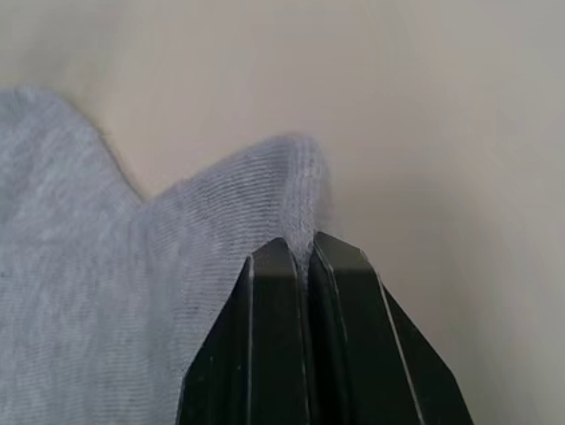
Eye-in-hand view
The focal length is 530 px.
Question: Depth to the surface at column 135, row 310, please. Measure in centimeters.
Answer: Around 14.2 centimeters.

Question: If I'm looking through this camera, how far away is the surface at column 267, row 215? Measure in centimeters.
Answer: Somewhere near 10.8 centimeters.

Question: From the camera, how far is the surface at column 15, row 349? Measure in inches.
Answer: About 6.4 inches from the camera.

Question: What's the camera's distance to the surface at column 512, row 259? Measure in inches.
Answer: Somewhere near 4.9 inches.

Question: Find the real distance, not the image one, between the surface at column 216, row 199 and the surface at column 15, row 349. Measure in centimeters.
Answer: Somewhere around 9.2 centimeters.

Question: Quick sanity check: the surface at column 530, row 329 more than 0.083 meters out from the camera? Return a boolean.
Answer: True

